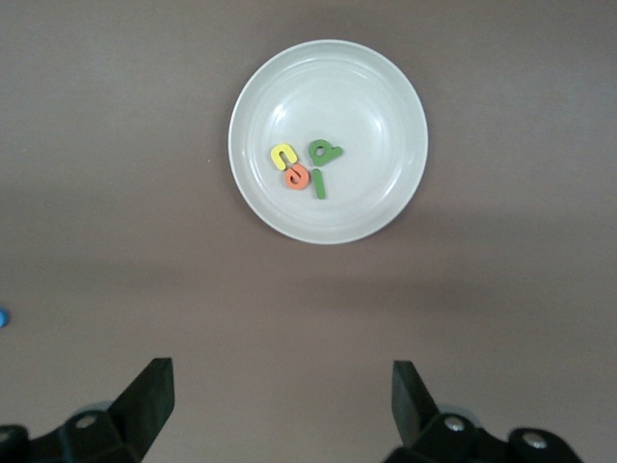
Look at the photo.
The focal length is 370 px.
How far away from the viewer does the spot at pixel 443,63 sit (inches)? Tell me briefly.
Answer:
The depth of the spot at pixel 443,63 is 14.8 inches.
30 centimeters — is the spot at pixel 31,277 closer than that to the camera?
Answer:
nope
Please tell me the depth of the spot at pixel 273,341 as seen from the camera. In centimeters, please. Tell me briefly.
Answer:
The spot at pixel 273,341 appears at a camera distance of 44.6 centimeters.
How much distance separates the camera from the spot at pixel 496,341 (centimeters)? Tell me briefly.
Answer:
The camera is separated from the spot at pixel 496,341 by 45.1 centimeters.
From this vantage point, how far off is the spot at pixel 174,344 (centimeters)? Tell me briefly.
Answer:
Relative to the camera, the spot at pixel 174,344 sits at a depth of 44.5 centimeters.
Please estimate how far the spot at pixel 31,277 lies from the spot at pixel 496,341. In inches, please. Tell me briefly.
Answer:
From the spot at pixel 31,277 to the spot at pixel 496,341 it is 21.7 inches.
